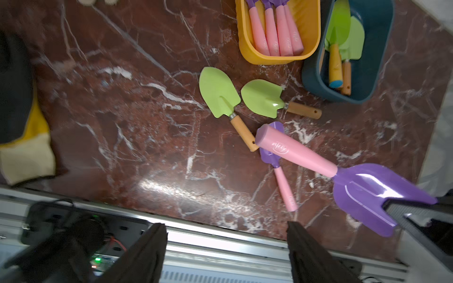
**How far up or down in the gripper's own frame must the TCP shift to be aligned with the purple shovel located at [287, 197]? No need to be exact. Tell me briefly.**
Go 190 mm down.

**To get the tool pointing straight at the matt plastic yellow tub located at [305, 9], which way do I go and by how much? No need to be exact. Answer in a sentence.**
To center the matt plastic yellow tub on the tool axis, the gripper moves 169 mm right and 169 mm up.

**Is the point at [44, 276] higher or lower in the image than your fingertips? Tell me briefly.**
In the image, the point at [44, 276] appears lower than the fingertips.

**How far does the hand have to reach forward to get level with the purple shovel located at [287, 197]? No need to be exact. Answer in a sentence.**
The fingertips would draw even with the purple shovel located at [287, 197] after a forward move of 214 mm.

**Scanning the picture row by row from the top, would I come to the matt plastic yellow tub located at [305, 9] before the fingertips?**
Yes.

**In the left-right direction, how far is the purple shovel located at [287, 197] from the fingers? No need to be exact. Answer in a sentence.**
Measured left/right from the fingertips, the purple shovel located at [287, 197] sits 144 mm right.

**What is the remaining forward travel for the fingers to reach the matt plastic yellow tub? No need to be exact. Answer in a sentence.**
The along-axis distance from the fingertips to the matt plastic yellow tub works out to 352 mm.

